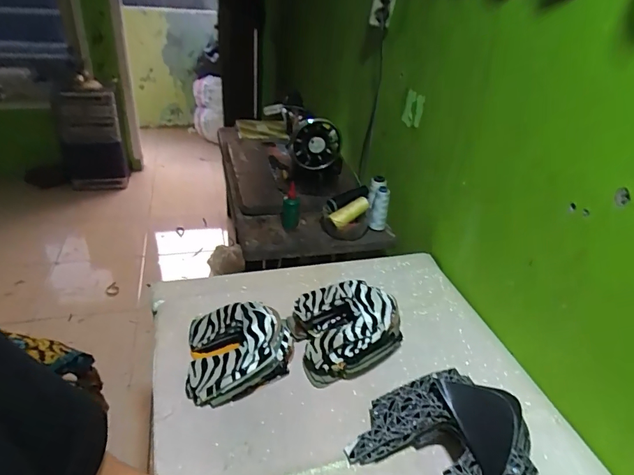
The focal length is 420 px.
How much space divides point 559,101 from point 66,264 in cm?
206.7

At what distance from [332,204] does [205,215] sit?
173.6 centimetres

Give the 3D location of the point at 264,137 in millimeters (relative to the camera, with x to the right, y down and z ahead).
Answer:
(-185, -349, 1488)

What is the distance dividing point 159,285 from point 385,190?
557 mm

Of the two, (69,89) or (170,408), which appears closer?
(170,408)

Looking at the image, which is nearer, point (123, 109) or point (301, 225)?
point (301, 225)

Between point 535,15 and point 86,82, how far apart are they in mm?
2230

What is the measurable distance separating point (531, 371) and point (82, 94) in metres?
2.390

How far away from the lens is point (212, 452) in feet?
1.885

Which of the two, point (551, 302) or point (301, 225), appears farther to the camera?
point (301, 225)

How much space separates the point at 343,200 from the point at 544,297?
0.533m

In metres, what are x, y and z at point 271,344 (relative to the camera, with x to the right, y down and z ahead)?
(-0.071, 0.166, 0.657)

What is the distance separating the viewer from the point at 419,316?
837mm

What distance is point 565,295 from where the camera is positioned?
638 mm

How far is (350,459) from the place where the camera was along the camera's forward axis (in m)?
0.567

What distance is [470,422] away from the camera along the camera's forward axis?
1.752 feet

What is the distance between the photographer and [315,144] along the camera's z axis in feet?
3.600

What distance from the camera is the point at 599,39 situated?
2.335ft

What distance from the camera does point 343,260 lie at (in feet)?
3.132

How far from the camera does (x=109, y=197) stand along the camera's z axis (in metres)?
2.465

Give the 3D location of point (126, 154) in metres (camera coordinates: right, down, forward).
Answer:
(-1.129, -0.493, 2.513)

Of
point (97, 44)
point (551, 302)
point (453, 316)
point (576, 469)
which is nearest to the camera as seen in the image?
point (576, 469)

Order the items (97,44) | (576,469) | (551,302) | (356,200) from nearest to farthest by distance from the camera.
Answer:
(576,469) → (551,302) → (356,200) → (97,44)
